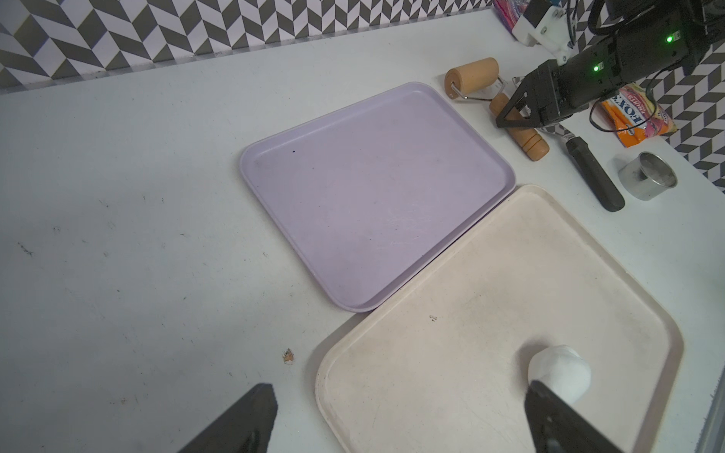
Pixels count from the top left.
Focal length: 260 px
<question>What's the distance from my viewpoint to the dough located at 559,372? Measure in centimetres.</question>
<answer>23.8cm</answer>
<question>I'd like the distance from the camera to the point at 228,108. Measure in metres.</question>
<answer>0.351m</answer>
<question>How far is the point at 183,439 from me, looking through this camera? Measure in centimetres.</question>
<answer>19.4cm</answer>
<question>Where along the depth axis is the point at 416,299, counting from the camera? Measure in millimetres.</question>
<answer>274mm</answer>
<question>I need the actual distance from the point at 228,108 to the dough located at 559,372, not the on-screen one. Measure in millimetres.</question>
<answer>474mm</answer>
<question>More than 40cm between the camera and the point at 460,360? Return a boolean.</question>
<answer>false</answer>
